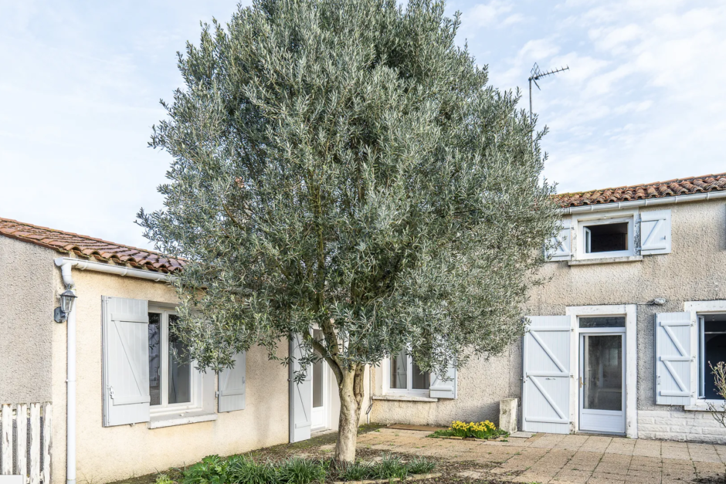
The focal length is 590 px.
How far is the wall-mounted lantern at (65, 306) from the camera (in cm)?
623.4
